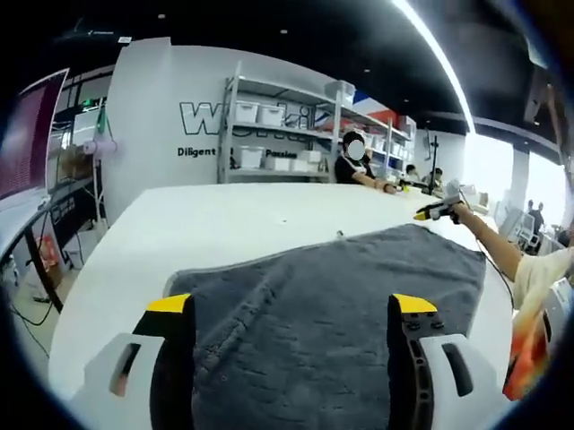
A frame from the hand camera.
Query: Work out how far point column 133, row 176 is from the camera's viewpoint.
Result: 1.79 meters or so.
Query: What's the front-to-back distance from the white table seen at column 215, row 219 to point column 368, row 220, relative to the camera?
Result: 0.11 meters more distance.
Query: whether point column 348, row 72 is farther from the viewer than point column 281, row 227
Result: Yes.
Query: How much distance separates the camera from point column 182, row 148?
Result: That's 2.12 meters.
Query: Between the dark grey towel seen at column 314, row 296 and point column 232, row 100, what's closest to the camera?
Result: The dark grey towel seen at column 314, row 296, by the look of it.
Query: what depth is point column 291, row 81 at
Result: I'd estimate 2.55 meters.
